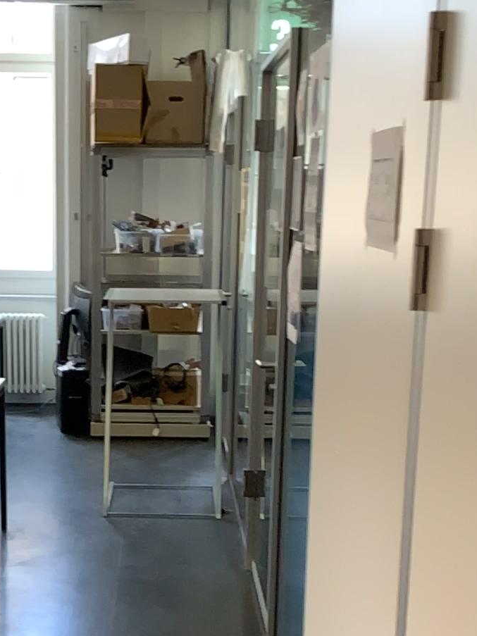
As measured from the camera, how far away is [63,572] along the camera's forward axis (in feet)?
15.3

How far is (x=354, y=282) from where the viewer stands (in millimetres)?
2367

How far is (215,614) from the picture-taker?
4.27m

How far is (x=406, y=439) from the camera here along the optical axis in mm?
1824

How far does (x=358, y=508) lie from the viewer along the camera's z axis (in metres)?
2.22

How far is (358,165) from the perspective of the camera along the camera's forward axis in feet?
8.04
